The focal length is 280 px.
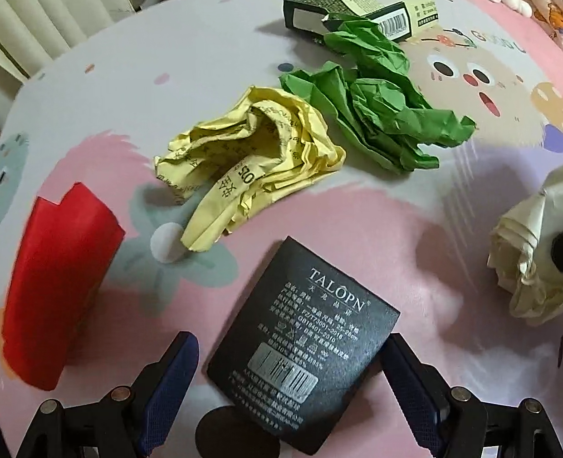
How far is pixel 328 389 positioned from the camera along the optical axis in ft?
0.33

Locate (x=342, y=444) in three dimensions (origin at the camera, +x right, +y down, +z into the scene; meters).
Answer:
(0.028, 0.098, 0.099)

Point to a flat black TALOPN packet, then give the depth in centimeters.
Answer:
(303, 349), 10.6 centimeters

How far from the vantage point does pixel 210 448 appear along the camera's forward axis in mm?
100

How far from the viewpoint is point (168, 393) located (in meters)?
0.08

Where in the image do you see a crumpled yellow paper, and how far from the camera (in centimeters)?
[249,159], 10.5 centimeters

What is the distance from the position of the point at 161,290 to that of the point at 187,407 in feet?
0.19

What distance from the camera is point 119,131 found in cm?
16.2

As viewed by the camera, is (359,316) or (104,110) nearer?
(359,316)

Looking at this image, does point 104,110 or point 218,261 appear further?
point 104,110

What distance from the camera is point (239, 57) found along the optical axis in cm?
17.8

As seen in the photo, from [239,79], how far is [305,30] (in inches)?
2.78

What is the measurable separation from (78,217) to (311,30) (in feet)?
0.64

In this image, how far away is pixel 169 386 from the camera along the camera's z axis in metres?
0.08

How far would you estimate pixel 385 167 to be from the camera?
136 mm

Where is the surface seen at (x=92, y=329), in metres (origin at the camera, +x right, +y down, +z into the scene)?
(-0.104, 0.051, 0.120)

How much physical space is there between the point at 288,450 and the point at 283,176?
0.12 metres

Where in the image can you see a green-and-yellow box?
[358, 9]

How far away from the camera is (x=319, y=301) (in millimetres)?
112

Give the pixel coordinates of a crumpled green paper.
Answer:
[380, 105]

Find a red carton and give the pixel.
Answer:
[53,290]
